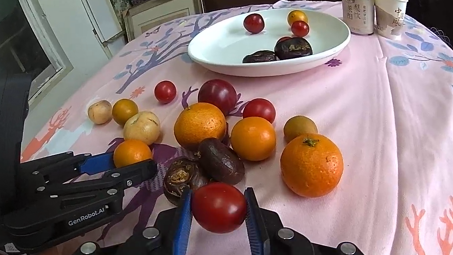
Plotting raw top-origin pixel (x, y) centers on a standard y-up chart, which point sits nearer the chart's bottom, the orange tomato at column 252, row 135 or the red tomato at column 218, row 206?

The orange tomato.

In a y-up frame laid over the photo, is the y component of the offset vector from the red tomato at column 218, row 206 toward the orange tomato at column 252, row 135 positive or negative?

Positive.

